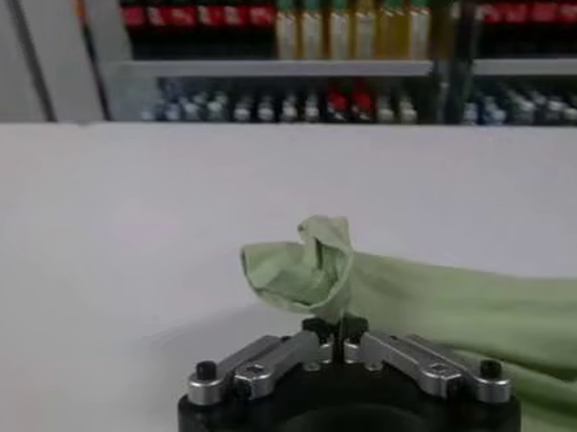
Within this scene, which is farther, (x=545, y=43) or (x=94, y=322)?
(x=545, y=43)

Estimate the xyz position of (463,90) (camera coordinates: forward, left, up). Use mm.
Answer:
(1131, -469, 336)

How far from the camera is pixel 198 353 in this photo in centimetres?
26.8

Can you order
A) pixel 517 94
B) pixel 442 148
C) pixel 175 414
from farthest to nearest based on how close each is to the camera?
pixel 517 94 → pixel 442 148 → pixel 175 414

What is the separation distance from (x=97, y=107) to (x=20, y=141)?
159.9cm

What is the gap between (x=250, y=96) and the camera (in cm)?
145.1

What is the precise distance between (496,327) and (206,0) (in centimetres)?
116.7

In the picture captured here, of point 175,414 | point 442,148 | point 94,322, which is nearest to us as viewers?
point 175,414

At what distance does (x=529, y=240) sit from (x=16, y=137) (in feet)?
1.994

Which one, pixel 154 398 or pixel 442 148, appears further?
pixel 442 148

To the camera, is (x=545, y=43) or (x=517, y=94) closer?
(x=545, y=43)

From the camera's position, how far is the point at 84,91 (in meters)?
1.977

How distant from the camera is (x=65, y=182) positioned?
463 mm

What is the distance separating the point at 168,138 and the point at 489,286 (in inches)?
16.32

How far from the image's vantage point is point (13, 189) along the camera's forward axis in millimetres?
453

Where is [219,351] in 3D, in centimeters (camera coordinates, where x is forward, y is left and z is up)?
(26.8, 4.3, -8.5)

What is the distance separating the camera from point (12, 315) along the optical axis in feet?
0.987

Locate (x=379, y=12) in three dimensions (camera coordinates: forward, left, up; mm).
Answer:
(1170, -252, 558)

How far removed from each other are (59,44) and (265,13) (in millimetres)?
1165

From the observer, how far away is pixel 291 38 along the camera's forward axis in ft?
3.948

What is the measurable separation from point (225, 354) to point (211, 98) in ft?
4.159

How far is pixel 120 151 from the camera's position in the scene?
0.525 metres

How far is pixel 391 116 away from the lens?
1288 millimetres
